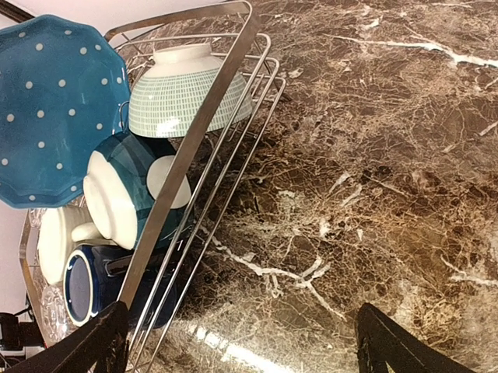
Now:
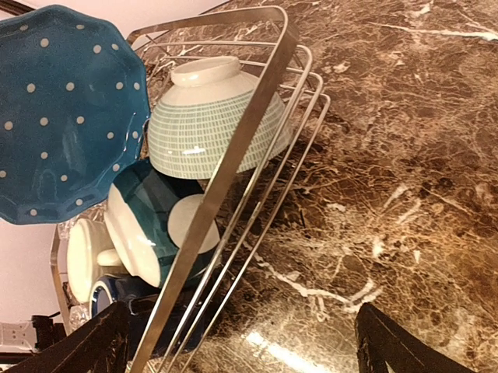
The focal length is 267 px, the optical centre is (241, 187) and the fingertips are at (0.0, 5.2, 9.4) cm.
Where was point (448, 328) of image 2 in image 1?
[394, 298]
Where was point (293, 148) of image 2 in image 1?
[247, 143]
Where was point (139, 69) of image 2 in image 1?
[120, 65]
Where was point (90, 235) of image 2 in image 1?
[65, 215]
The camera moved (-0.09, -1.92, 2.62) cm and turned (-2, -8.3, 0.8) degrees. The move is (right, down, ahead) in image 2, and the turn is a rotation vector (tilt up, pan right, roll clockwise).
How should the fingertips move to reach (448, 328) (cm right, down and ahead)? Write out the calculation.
Same point in image 1: (394, 298)
Lens distortion: too large to triangulate
Depth ≈ 12.6 cm
Right of the camera ≈ 14.1 cm
Down from the camera ≈ 9.6 cm
Offset = (right, down, depth) − fingertips = (14.1, 9.6, 12.6) − (0.0, 5.2, 9.4) = (14.1, 4.4, 3.2) cm
Would the fingertips close on that exact spot? no
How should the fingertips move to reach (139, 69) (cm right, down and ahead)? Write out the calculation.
Same point in image 1: (120, 65)
Lens distortion: too large to triangulate
Depth ≈ 21.0 cm
Right of the camera ≈ -9.1 cm
Down from the camera ≈ -10.5 cm
Offset = (right, down, depth) − fingertips = (-9.1, -10.5, 21.0) − (0.0, 5.2, 9.4) = (-9.1, -15.7, 11.6) cm
Would the fingertips close on that exact spot? no
